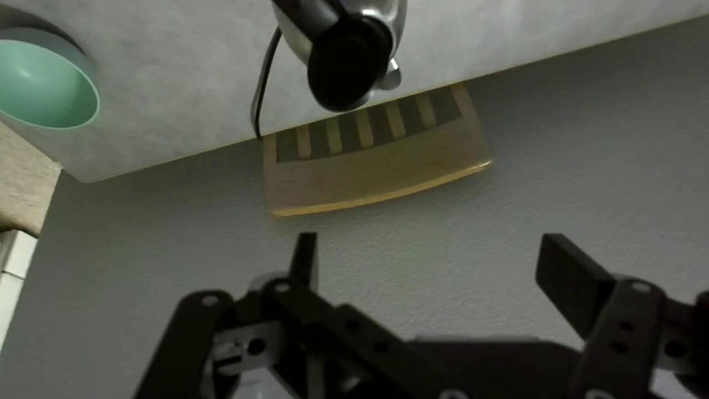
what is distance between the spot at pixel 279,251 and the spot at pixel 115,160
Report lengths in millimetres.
369 mm
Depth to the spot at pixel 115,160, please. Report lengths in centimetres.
78.0 cm
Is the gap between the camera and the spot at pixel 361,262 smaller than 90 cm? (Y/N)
Y
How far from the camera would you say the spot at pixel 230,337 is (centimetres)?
10.8 cm
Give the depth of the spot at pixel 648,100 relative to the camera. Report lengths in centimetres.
67.8 cm
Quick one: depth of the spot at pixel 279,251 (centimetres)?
72.7 cm
